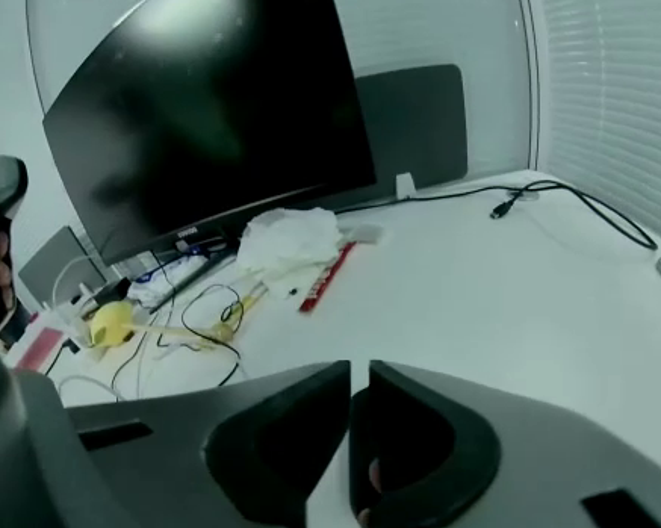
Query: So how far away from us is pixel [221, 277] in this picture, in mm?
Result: 409 mm
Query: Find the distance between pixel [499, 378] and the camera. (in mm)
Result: 154 mm
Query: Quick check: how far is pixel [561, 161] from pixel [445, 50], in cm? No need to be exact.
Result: 37 cm
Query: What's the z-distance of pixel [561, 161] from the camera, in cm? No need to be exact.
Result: 34 cm
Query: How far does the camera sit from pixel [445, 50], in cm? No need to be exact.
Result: 30 cm
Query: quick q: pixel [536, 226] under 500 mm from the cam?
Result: yes
